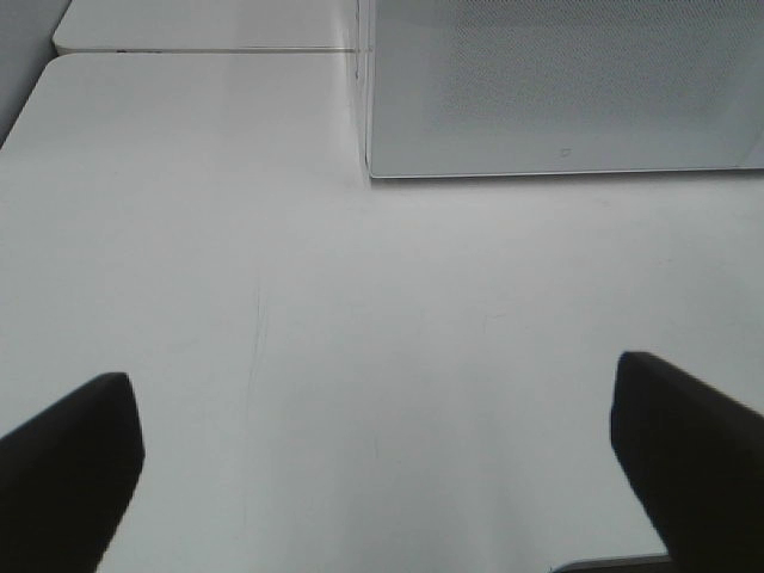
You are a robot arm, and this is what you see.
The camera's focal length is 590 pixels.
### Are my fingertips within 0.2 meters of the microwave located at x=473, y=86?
no

